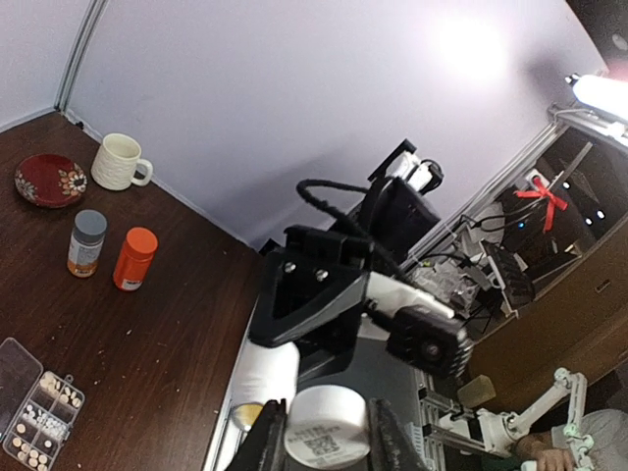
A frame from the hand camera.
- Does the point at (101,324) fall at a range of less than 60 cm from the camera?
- Yes
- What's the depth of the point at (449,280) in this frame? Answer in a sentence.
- I'd say 84.3 cm.
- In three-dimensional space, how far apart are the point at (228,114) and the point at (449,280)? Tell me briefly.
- Best guess: 69.5 cm.
